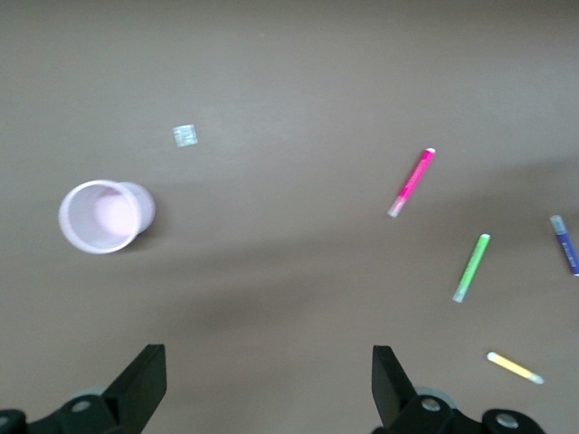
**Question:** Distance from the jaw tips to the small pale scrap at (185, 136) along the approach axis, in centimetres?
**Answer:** 36.4 centimetres

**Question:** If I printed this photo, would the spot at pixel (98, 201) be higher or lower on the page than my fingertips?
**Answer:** Higher

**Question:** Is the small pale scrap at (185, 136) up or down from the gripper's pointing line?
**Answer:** Up

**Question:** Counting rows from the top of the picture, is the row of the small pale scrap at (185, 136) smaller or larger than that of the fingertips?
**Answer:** Smaller

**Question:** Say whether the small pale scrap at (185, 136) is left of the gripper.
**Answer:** Yes

